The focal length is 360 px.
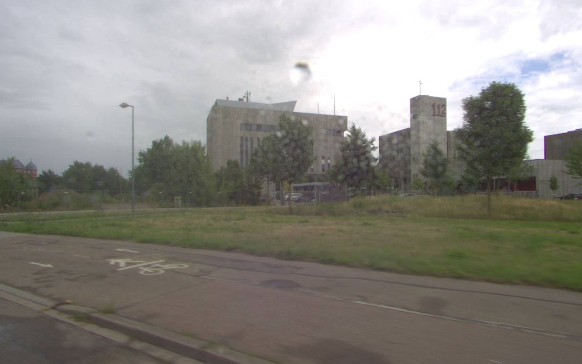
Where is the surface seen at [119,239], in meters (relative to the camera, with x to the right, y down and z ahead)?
(-5.25, 1.70, 11.17)

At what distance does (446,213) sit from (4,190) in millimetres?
39961

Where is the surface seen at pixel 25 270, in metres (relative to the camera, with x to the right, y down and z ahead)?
(-5.09, 1.64, 7.07)

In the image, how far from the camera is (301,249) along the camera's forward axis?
772cm

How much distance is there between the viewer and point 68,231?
42.5ft

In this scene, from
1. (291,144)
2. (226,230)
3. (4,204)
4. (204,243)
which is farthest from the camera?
(4,204)

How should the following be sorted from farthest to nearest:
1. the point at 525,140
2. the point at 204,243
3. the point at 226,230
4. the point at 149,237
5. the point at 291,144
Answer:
the point at 291,144 → the point at 525,140 → the point at 226,230 → the point at 149,237 → the point at 204,243

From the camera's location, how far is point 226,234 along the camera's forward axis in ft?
37.9

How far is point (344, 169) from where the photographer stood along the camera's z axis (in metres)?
40.0

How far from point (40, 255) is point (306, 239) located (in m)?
6.51

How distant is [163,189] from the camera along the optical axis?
4639 cm

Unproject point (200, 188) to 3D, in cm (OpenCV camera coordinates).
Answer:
(-1159, 82, 4657)

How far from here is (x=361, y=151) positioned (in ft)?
128

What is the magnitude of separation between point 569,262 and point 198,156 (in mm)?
44823

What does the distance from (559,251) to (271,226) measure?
985 cm

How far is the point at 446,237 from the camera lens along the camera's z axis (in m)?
10.9

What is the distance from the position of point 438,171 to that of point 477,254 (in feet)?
124

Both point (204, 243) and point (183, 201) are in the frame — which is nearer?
point (204, 243)

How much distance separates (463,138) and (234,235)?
14277 millimetres

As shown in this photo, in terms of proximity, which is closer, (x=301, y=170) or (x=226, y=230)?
(x=226, y=230)

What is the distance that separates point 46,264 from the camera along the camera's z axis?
757 centimetres

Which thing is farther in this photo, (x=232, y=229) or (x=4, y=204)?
(x=4, y=204)

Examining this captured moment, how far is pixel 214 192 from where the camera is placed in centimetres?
5180
